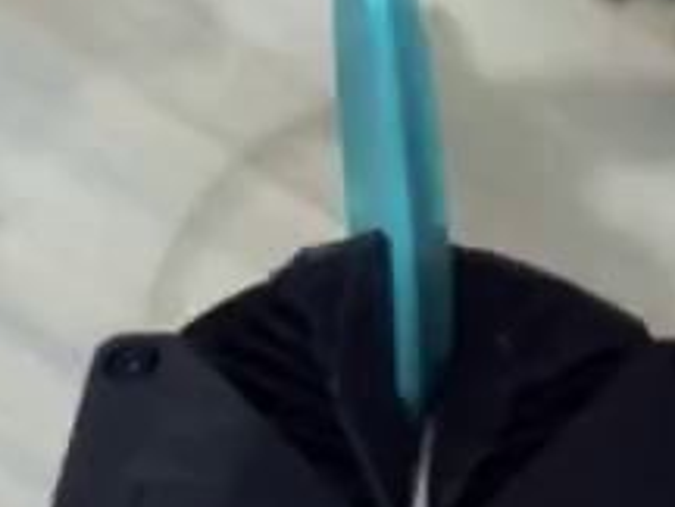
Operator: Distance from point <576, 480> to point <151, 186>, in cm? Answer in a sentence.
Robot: distance from point <151, 186> to point <576, 480> is roughly 36.3 centimetres
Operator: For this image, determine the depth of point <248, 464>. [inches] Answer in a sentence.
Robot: Point <248, 464> has a depth from the camera of 5.3 inches.
